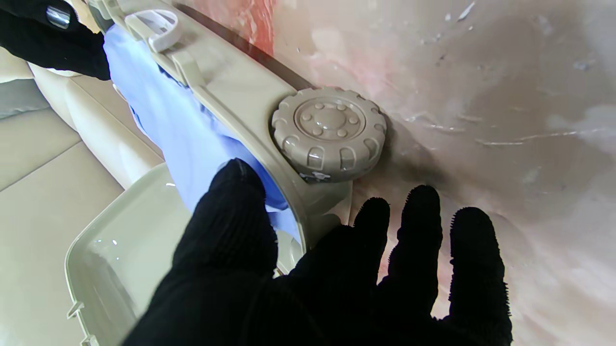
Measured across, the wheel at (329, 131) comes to 2 inches.
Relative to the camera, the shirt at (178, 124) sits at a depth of 6 inches.
